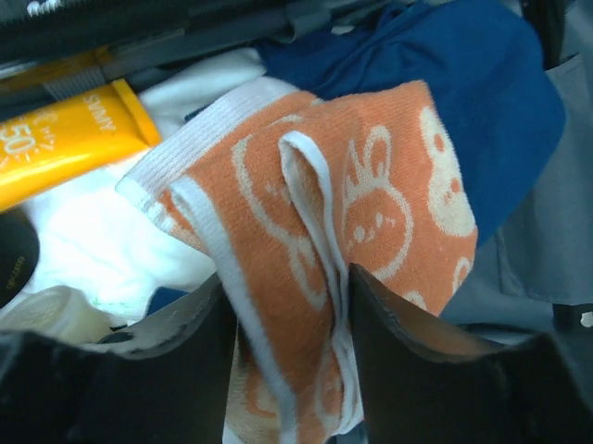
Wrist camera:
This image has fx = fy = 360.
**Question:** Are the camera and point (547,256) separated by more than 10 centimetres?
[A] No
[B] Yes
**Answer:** B

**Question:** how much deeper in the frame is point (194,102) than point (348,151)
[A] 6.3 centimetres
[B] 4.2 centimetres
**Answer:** B

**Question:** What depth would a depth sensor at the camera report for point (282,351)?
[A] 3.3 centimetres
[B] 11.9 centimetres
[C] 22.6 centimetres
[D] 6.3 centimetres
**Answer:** B

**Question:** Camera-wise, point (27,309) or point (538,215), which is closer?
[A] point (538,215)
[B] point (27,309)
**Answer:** B

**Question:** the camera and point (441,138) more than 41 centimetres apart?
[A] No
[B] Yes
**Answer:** A

